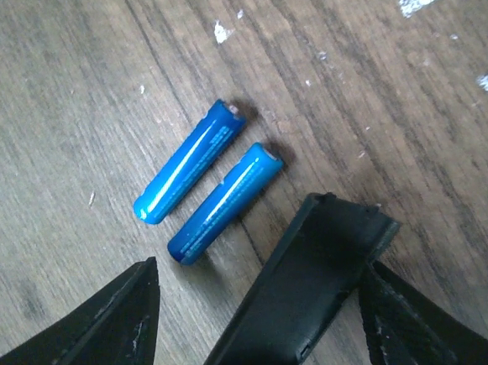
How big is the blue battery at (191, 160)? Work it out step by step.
True size ≈ 4.3 cm
Edges: (143, 220), (235, 107)
Size in pixels = √((235 - 143)² + (220 - 107)²) = 146 px
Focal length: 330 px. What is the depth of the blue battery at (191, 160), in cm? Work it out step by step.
Depth = focal length · true size / size in pixels = 330 · 4.3 / 146 = 9.7 cm
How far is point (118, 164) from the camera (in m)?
0.11
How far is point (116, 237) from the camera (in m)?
0.11
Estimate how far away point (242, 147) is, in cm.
9.9
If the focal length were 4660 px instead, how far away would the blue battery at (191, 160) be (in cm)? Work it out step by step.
Depth = focal length · true size / size in pixels = 4660 · 4.3 / 146 = 137.2 cm
